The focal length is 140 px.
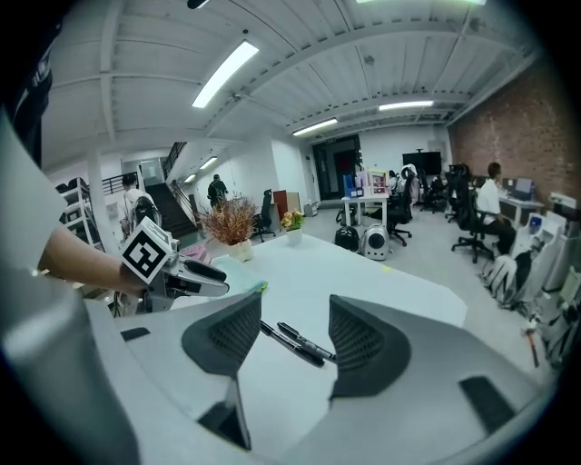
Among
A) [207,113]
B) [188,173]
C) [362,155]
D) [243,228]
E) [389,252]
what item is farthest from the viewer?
[188,173]

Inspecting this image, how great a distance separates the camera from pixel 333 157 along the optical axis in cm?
469.7

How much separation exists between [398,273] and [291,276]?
28.4cm

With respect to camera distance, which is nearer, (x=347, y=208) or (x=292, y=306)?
(x=292, y=306)

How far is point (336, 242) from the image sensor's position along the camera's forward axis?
1.768 meters

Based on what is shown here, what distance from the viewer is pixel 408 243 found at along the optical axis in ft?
5.541

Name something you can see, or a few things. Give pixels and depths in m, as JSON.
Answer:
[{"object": "pens", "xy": [305, 343], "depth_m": 0.181}]

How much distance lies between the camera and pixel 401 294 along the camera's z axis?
0.228 m

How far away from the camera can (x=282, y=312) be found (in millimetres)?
260

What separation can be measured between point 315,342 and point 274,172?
11.896 feet

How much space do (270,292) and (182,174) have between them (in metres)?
6.985

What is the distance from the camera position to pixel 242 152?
3.671 m

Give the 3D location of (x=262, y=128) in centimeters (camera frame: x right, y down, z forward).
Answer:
(-77.9, -269.7, 309.5)

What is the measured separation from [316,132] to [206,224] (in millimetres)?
4721

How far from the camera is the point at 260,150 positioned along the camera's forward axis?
3340 millimetres

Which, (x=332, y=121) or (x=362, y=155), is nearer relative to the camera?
(x=332, y=121)

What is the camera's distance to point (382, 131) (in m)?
3.243

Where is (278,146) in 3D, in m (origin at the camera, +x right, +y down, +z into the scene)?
(-0.379, -2.260, 3.349)
